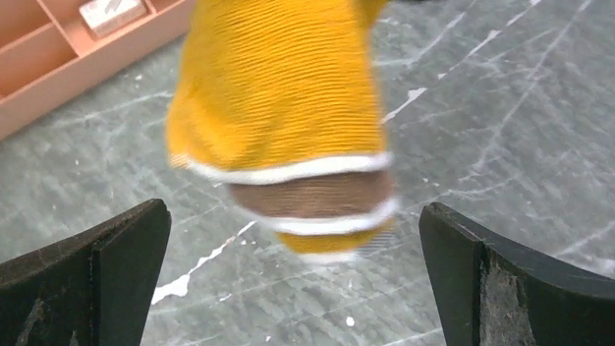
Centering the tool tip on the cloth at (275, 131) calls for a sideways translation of 0.5 cm left.
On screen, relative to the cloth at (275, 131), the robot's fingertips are lower.
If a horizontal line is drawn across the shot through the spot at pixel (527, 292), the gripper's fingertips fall above it.
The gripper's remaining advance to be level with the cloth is 1.1 cm.
